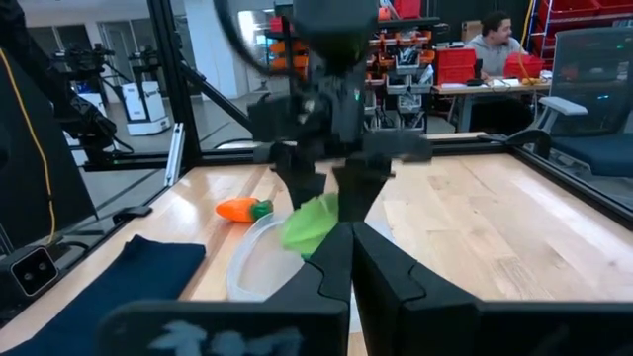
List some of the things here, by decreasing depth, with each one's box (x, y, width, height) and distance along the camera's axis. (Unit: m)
1. red storage bin: [437, 65, 38, 20], 2.623 m
2. desk: [433, 83, 117, 50], 2.622 m
3. red storage bin: [437, 48, 40, 21], 2.568 m
4. red storage bin: [503, 53, 41, 27], 2.520 m
5. orange storage bin: [419, 50, 16, 14], 2.436 m
6. orange storage bin: [379, 53, 16, 14], 2.434 m
7. office chair: [536, 28, 97, 149], 2.171 m
8. dark blue cloth: [552, 134, 81, 43], 1.833 m
9. orange toy carrot: [216, 197, 57, 25], 0.500 m
10. desk: [0, 154, 633, 197], 0.463 m
11. clear plastic plate: [226, 213, 168, 120], 0.405 m
12. dark blue cloth: [2, 235, 203, 121], 0.393 m

